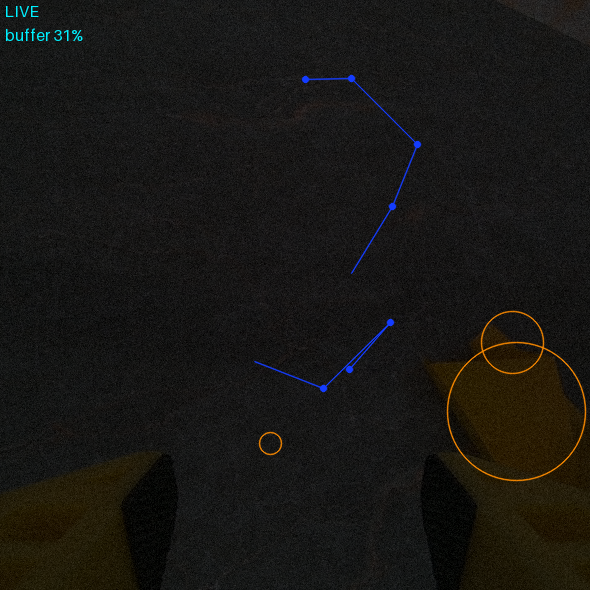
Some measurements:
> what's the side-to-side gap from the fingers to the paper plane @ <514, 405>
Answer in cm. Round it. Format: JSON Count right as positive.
{"right_cm": 13}
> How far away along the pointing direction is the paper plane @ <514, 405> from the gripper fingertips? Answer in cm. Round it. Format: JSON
{"estimate_cm": 16}
